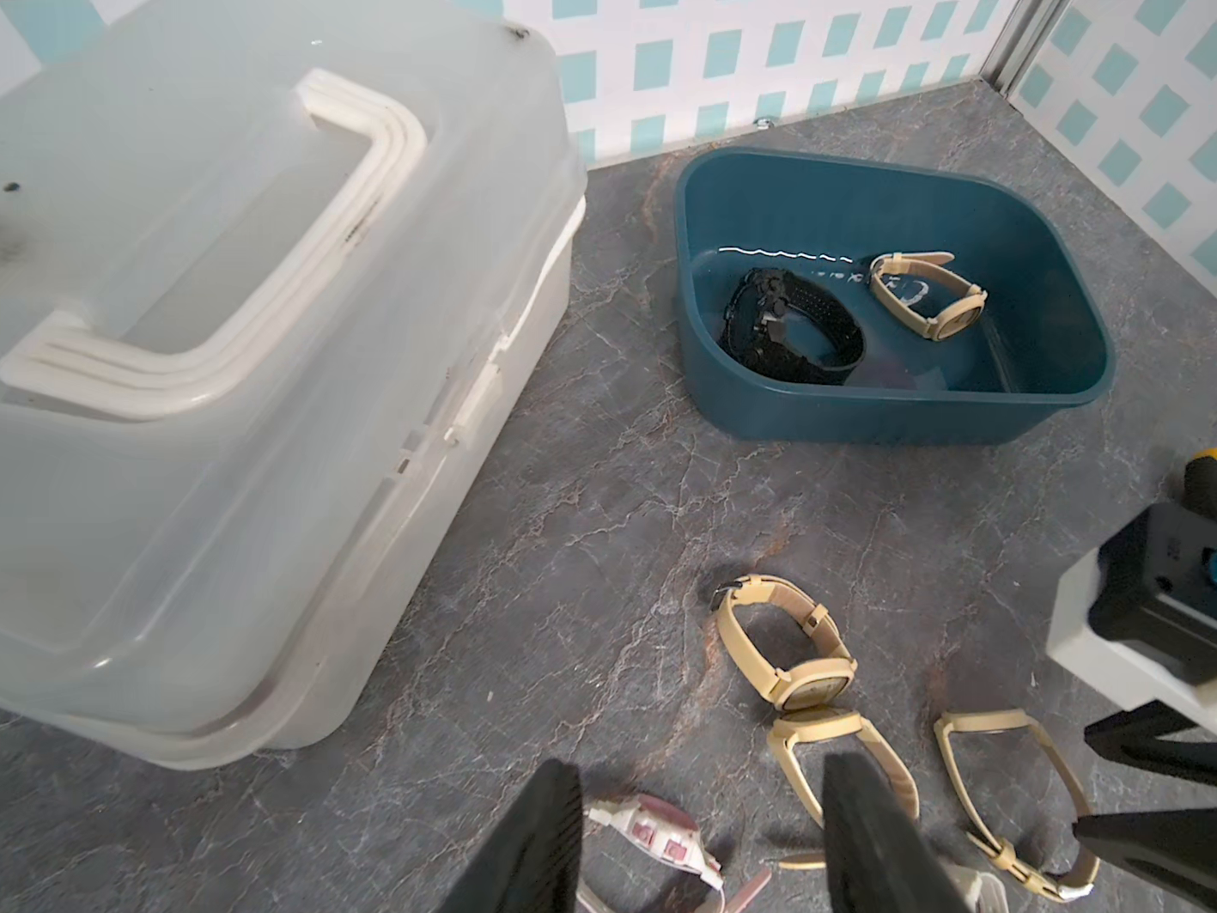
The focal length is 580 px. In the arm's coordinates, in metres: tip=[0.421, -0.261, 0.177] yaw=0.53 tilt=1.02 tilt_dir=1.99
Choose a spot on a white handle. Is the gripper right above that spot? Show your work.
White handle: at (64, 362)
Spot straight below the gripper: (631, 817)
Error right in the picture ≈ -0.154 m
Error up in the picture ≈ 0.090 m
Picture right, in the arm's axes = (cos(yaw), sin(yaw)) = (cos(0.53), sin(0.53)) = (0.863, 0.506)
Picture up, in the arm's axes = (-sin(yaw), cos(yaw)) = (-0.506, 0.863)
Move = error right × picture right + error up × picture up = -0.154 × (0.863, 0.506) + 0.090 × (-0.506, 0.863) = (-0.178, 0.000) m
New position = tip + move = (0.421, -0.261) + (-0.178, 0.000) = (0.243, -0.261) m
Distance to move = √((-0.178)² + 0.000²) = 0.178 m
Lined up (within 0.02 m)? 0.178 ≥ 0.02, so no
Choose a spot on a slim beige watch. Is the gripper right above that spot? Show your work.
Slim beige watch: at (809, 684)
Spot straight below the gripper: (631, 817)
Error right in the picture ≈ 0.073 m
Error up in the picture ≈ 0.046 m
Picture right, in the arm's axes = (cos(yaw), sin(yaw)) = (cos(0.53), sin(0.53)) = (0.863, 0.506)
Picture up, in the arm's axes = (-sin(yaw), cos(yaw)) = (-0.506, 0.863)
Move = error right × picture right + error up × picture up = 0.073 × (0.863, 0.506) + 0.046 × (-0.506, 0.863) = (0.040, 0.077) m
New position = tip + move = (0.421, -0.261) + (0.040, 0.077) = (0.461, -0.184) m
Distance to move = √(0.040² + 0.077²) = 0.087 m
Lined up (within 0.02 m)? 0.087 ≥ 0.02, so no
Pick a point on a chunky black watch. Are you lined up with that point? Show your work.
Chunky black watch: at (775, 295)
Spot straight below the gripper: (631, 817)
Error right in the picture ≈ 0.067 m
Error up in the picture ≈ 0.237 m
Picture right, in the arm's axes = (cos(yaw), sin(yaw)) = (cos(0.53), sin(0.53)) = (0.863, 0.506)
Picture up, in the arm's axes = (-sin(yaw), cos(yaw)) = (-0.506, 0.863)
Move = error right × picture right + error up × picture up = 0.067 × (0.863, 0.506) + 0.237 × (-0.506, 0.863) = (-0.062, 0.238) m
New position = tip + move = (0.421, -0.261) + (-0.062, 0.238) = (0.359, -0.023) m
Distance to move = √((-0.062)² + 0.238²) = 0.246 m
Lined up (within 0.02 m)? 0.246 ≥ 0.02, so no
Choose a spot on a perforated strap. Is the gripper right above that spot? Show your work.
Perforated strap: at (958, 316)
Spot straight below the gripper: (631, 817)
Error right in the picture ≈ 0.193 m
Error up in the picture ≈ 0.259 m
Picture right, in the arm's axes = (cos(yaw), sin(yaw)) = (cos(0.53), sin(0.53)) = (0.863, 0.506)
Picture up, in the arm's axes = (-sin(yaw), cos(yaw)) = (-0.506, 0.863)
Move = error right × picture right + error up × picture up = 0.193 × (0.863, 0.506) + 0.259 × (-0.506, 0.863) = (0.036, 0.321) m
New position = tip + move = (0.421, -0.261) + (0.036, 0.321) = (0.457, 0.060) m
Distance to move = √(0.036² + 0.321²) = 0.323 m
Lined up (within 0.02 m)? 0.323 ≥ 0.02, so no
